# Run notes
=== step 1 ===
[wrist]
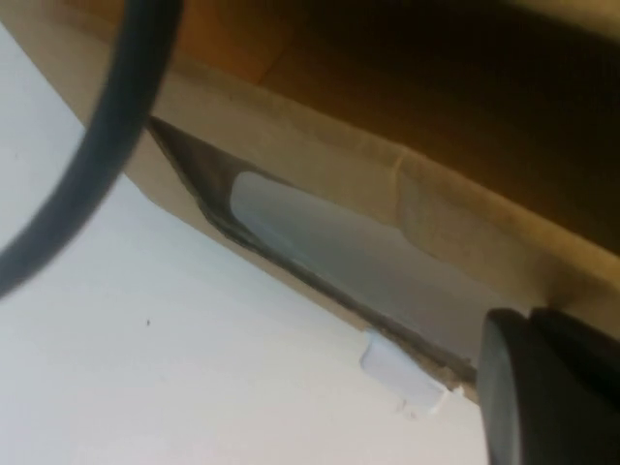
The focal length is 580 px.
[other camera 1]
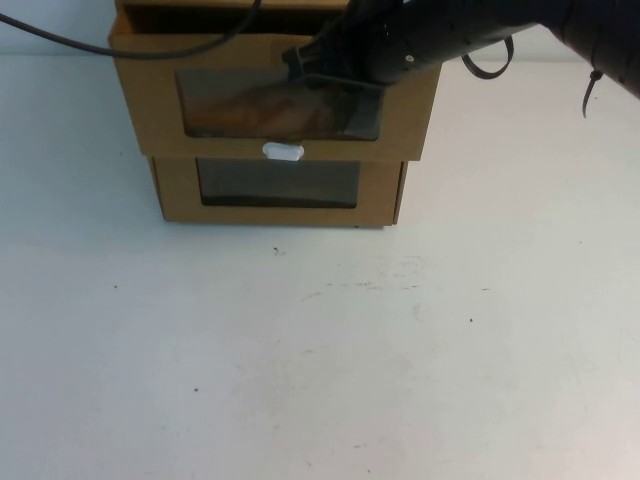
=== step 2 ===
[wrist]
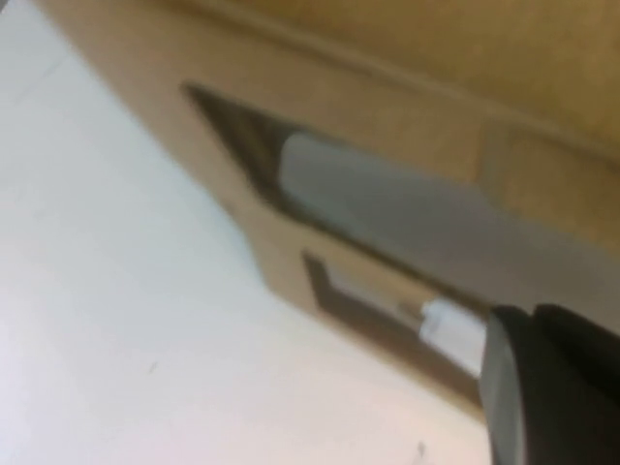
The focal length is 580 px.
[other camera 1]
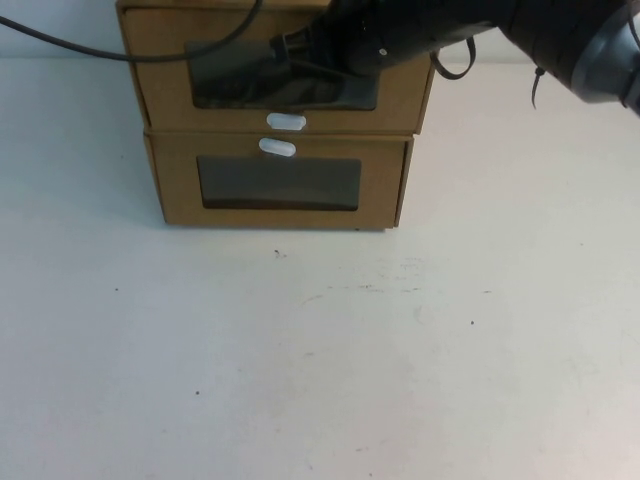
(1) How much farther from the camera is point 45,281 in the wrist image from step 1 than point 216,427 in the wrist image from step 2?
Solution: 0.077 metres
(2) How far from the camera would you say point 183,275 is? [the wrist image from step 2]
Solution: 0.440 metres
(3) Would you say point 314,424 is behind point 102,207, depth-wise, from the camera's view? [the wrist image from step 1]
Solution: Nope
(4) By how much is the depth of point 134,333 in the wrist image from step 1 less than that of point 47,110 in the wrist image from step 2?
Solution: 0.121 metres
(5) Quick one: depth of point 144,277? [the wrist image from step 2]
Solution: 0.448 metres
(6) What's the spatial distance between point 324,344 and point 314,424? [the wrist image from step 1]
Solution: 0.053 metres
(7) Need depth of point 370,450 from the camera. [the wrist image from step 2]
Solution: 0.357 metres
